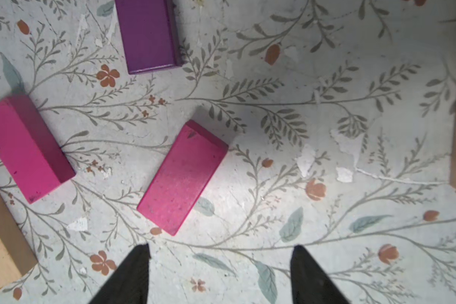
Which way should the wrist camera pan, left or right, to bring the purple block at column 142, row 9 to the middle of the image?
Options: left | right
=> left
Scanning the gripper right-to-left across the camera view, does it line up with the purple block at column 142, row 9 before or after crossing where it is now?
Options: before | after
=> after
